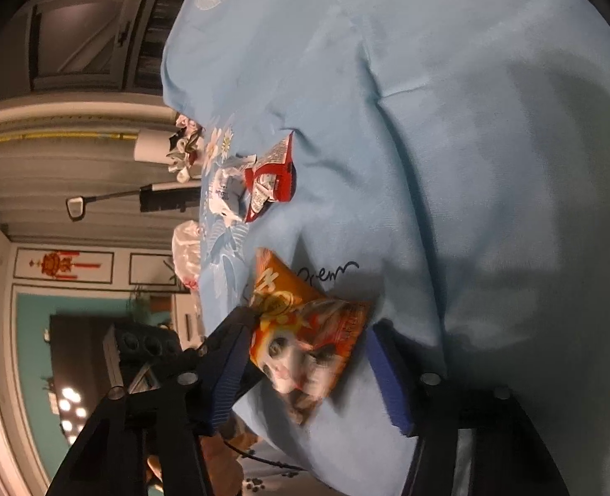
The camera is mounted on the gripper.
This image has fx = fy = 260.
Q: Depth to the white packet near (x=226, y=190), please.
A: ~10.9 in
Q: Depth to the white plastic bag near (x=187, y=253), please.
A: ~31.3 in
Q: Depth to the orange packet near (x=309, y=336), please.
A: ~4.6 in
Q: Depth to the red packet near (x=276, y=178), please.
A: ~7.9 in
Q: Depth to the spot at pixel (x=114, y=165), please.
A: ~44.1 in
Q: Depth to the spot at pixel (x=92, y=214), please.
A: ~57.5 in
